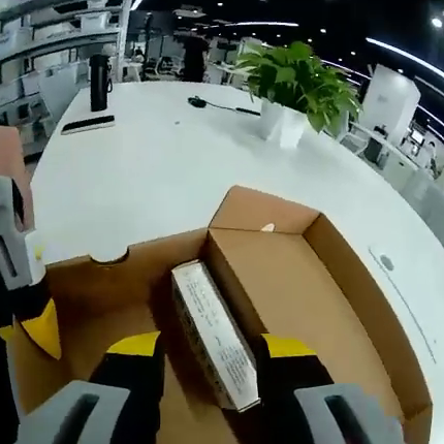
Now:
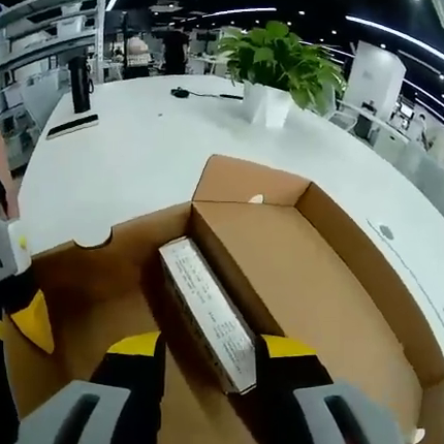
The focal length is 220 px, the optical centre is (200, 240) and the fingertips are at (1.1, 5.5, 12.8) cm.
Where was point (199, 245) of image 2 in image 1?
[211, 270]
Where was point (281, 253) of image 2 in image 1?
[287, 284]
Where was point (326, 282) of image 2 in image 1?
[325, 313]
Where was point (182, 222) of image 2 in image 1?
[196, 246]
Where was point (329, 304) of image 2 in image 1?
[326, 334]
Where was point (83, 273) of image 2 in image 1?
[95, 285]
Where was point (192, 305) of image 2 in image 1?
[199, 327]
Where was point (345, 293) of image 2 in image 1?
[341, 324]
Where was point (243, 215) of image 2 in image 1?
[254, 243]
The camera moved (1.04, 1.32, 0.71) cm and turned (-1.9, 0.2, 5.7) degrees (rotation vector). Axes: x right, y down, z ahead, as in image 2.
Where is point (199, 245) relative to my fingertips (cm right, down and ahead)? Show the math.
Match in image 1: (211, 270)
Lens distortion: small
Corrected for the turn = (211, 270) rotated by (1.9, -0.2, -5.7) degrees = (213, 261)
Shift in y = 261 − 245 = 16 px
Pixels from centre = 261 − 240 = 21 px
Depth = (focal length × move down − pixels from centre × move ahead) ÷ shift = (220 × 1.32 − 21 × 0.71) ÷ 16 = (290.4 − 14.91) ÷ 16 = 275.49 ÷ 16 = 17.2 cm
Right of the camera = (x − centre x) × depth ÷ focal length = (199 − 200) × 17.2 ÷ 220 = -0.1 cm
Down from the camera = (y − centre y) × depth ÷ focal length = (245 − 240) × 17.2 ÷ 220 = 0.4 cm
From the fingertips = (right, down, depth) − fingertips = (-0.1, 0.4, 17.2) − (1.1, 5.5, 12.8) = (-1.2, -5.1, 4.4) cm
Would the fingertips close on that exact spot? no
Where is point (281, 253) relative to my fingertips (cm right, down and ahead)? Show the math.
Match in image 1: (287, 284)
Lens distortion: too large to triangulate
Depth ≈ 15.7 cm
Right of the camera ≈ 6.1 cm
Down from the camera ≈ 1.0 cm
From the fingertips = (right, down, depth) − fingertips = (6.1, 1.0, 15.7) − (1.1, 5.5, 12.8) = (5.0, -4.5, 2.9) cm
Would the fingertips close on that exact spot? no
